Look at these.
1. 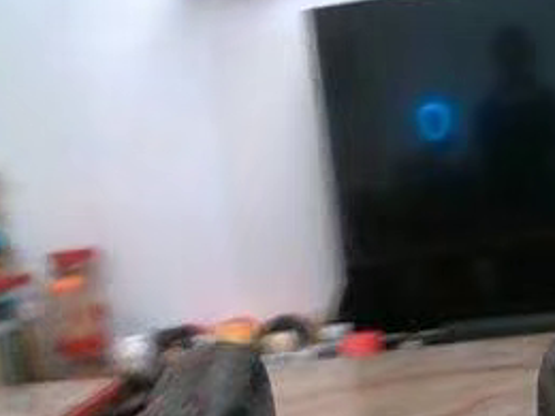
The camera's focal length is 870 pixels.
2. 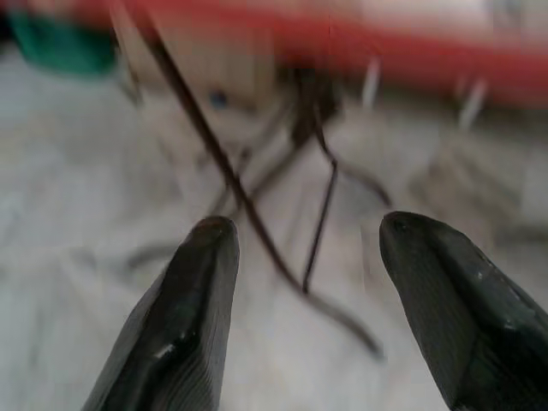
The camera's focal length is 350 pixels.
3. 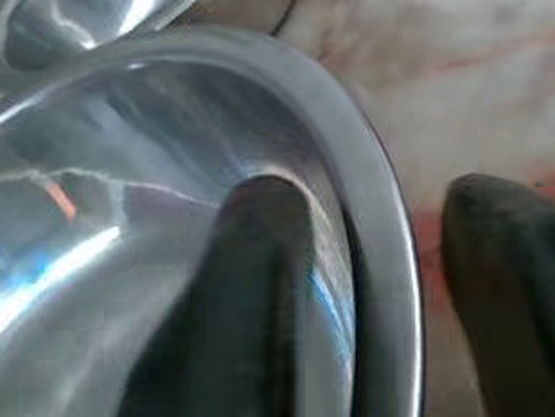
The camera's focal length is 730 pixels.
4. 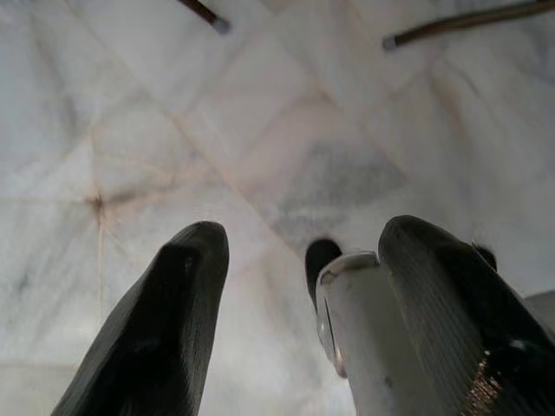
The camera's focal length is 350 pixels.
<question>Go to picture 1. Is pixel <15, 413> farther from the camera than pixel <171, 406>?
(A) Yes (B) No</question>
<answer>(A) Yes</answer>
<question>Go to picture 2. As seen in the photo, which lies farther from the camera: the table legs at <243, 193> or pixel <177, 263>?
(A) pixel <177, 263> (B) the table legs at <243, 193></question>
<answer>(B) the table legs at <243, 193></answer>
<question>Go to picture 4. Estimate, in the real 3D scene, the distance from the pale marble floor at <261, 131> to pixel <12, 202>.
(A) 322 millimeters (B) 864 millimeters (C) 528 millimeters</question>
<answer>(C) 528 millimeters</answer>
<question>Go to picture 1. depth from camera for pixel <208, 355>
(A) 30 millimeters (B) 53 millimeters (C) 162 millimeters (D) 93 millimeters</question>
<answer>(D) 93 millimeters</answer>
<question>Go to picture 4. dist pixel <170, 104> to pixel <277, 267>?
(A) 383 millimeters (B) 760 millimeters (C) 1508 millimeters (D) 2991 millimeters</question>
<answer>(A) 383 millimeters</answer>
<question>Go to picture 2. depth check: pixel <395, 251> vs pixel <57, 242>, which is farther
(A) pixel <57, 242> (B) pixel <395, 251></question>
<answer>(A) pixel <57, 242></answer>
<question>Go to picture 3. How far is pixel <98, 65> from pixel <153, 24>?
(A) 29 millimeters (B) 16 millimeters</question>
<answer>(B) 16 millimeters</answer>
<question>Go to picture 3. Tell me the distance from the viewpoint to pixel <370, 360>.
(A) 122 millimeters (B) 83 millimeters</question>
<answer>(B) 83 millimeters</answer>
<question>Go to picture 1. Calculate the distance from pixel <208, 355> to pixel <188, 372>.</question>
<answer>5 millimeters</answer>
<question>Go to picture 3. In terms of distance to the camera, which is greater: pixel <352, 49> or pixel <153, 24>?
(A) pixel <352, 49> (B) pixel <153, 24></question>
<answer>(A) pixel <352, 49></answer>
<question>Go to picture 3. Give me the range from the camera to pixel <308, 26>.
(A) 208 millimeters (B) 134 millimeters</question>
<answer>(A) 208 millimeters</answer>
